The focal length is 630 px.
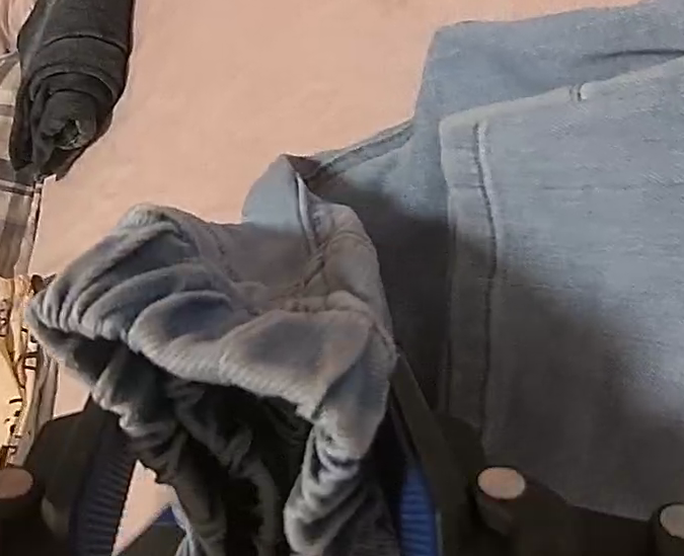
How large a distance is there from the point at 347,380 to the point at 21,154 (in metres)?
0.611

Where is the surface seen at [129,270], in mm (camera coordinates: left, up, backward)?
(36, 1, -100)

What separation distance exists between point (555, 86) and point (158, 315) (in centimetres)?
12.4

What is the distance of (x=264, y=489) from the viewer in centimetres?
10.7

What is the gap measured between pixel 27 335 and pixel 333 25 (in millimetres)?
390

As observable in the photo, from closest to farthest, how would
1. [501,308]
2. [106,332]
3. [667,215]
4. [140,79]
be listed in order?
[106,332]
[667,215]
[501,308]
[140,79]

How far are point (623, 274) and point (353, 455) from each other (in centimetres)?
8.5

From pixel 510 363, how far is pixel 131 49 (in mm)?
490

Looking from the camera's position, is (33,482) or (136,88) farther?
(136,88)

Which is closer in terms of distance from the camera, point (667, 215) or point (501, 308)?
point (667, 215)

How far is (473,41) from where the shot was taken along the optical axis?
0.177 meters

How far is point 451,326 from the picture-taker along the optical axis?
17.5 cm

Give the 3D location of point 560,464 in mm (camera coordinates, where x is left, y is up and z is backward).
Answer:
(-55, -47, -144)

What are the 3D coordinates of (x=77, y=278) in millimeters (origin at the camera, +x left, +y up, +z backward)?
(44, -1, -96)

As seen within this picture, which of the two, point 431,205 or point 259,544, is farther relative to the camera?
point 431,205

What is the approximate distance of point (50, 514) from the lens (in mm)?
72

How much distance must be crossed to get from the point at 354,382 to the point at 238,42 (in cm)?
32.1

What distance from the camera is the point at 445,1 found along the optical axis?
232 mm

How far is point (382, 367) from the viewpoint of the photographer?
97mm

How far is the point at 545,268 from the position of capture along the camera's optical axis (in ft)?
0.505

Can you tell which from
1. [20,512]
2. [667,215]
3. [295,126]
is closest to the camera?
[20,512]

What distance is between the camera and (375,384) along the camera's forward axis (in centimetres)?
9.4

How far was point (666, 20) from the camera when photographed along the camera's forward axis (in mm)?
135
